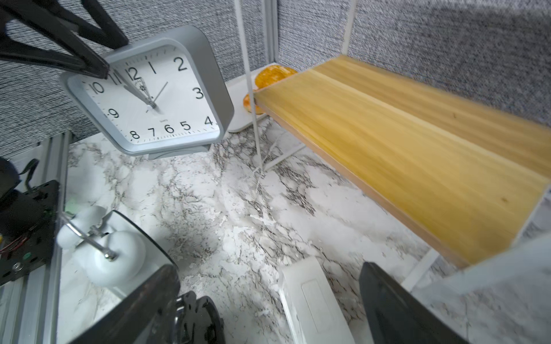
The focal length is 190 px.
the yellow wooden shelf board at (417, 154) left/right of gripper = Right.
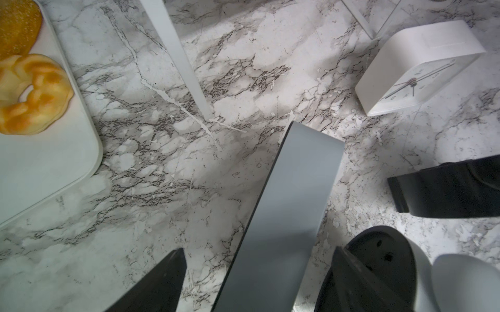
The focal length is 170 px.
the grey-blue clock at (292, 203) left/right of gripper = Right.
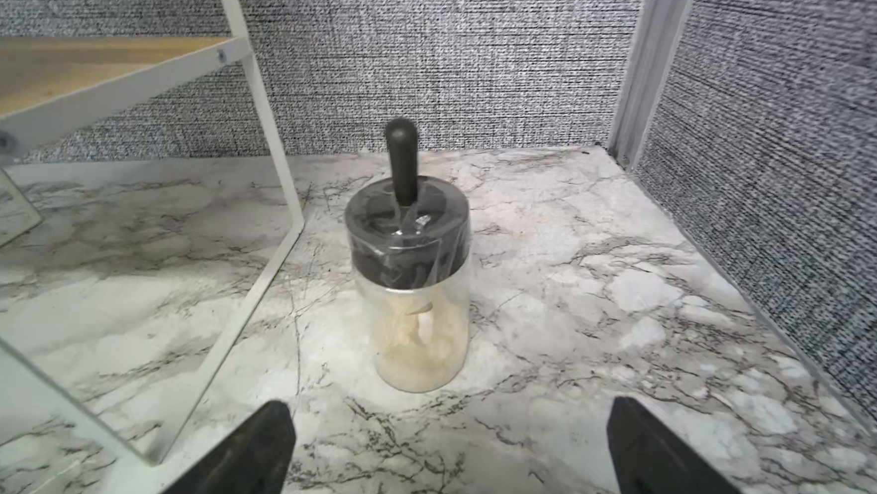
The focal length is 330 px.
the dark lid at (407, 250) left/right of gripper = Left.
